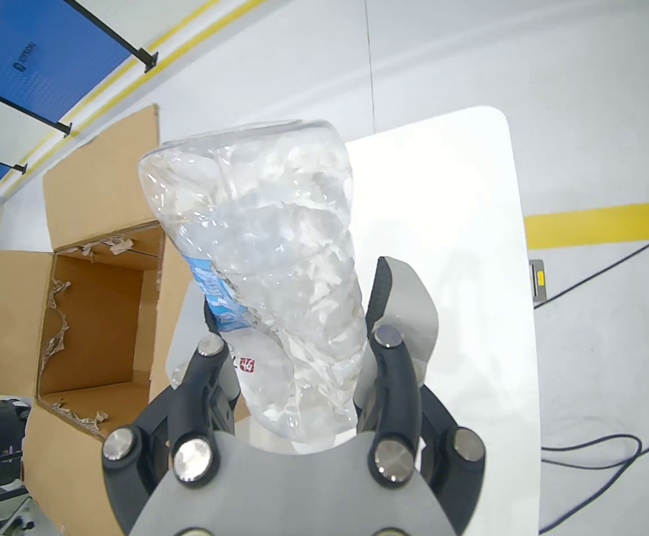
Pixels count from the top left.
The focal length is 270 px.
The box located at 90,280 has a depth from the camera of 44.9 cm.
The image puts the point at 67,522 at a depth of 25.1 cm.
Relative to the camera, the bottle located at 270,280 sits at a depth of 9.4 cm.
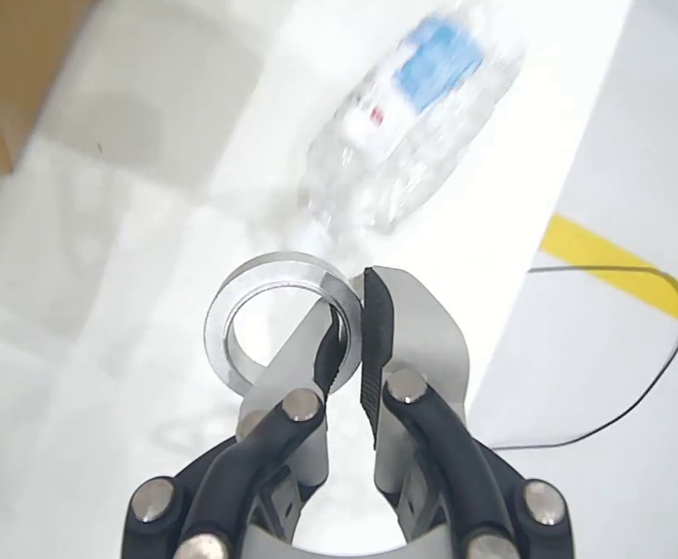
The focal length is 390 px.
The point at 532,339 has a depth from the camera of 92.4 cm.
The image puts the point at 231,244 at a depth of 26.7 cm.
Relative to the camera, the point at 506,379 sits at a depth of 91.4 cm.
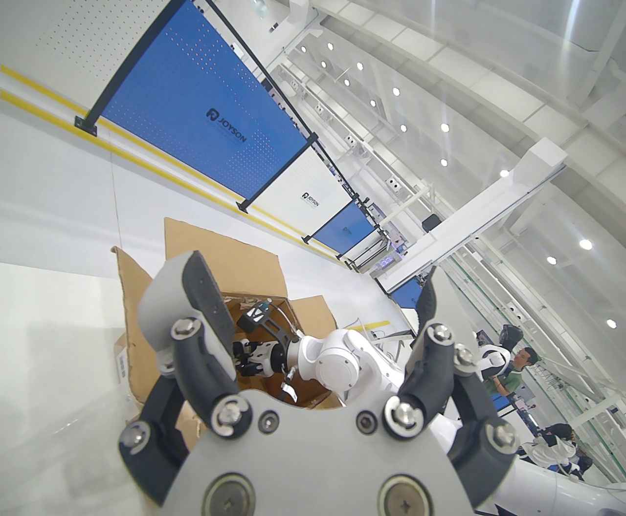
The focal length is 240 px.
The point at 526,97 has a depth from the camera of 585.1 cm.
The image puts the point at 202,135 at a depth of 190.2 cm.
Relative to the camera, the point at 303,225 sits at a depth of 362.8 cm.
